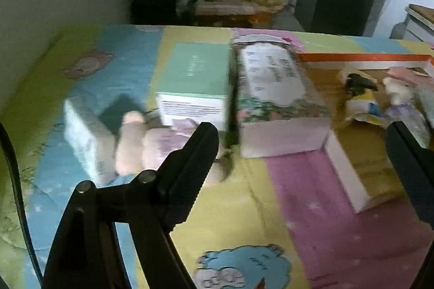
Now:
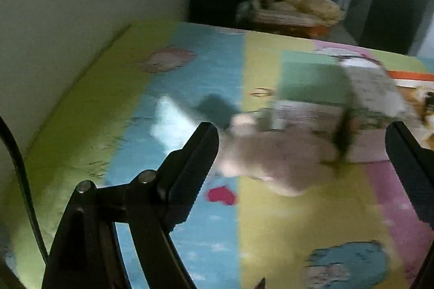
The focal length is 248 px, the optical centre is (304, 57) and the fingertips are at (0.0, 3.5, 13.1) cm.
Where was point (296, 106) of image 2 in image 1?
[178, 101]
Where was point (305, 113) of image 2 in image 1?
[187, 107]
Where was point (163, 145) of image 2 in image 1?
[72, 148]
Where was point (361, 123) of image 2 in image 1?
[245, 115]
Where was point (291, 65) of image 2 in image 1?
[179, 58]
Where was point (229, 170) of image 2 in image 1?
[122, 170]
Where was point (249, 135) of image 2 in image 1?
[134, 133]
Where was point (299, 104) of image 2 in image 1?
[177, 99]
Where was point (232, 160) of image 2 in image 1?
[122, 159]
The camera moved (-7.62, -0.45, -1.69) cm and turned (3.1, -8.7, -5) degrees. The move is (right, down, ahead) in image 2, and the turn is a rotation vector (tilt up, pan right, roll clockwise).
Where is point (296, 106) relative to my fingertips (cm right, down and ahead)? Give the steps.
Same point in image 1: (178, 101)
Lens distortion: too large to triangulate
Depth by eye ≈ 21.7 cm
Right of the camera = (x − centre x) × depth ÷ focal length = (296 − 304) × 21.7 ÷ 248 = -0.7 cm
Down from the camera = (y − centre y) × depth ÷ focal length = (106 − 57) × 21.7 ÷ 248 = 4.3 cm
Offset = (right, down, depth) − fingertips = (-0.7, 4.3, 21.7) − (0.0, 3.5, 13.1) = (-0.7, 0.8, 8.6) cm
Would the fingertips close on that exact spot? no
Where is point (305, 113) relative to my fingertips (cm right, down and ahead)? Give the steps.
Same point in image 1: (187, 107)
Lens distortion: too large to triangulate
Depth by eye ≈ 22.1 cm
Right of the camera = (x − centre x) × depth ÷ focal length = (305 − 304) × 22.1 ÷ 248 = 0.1 cm
Down from the camera = (y − centre y) × depth ÷ focal length = (113 − 57) × 22.1 ÷ 248 = 5.0 cm
Offset = (right, down, depth) − fingertips = (0.1, 5.0, 22.1) − (0.0, 3.5, 13.1) = (0.1, 1.5, 9.0) cm
Would the fingertips close on that exact spot? no
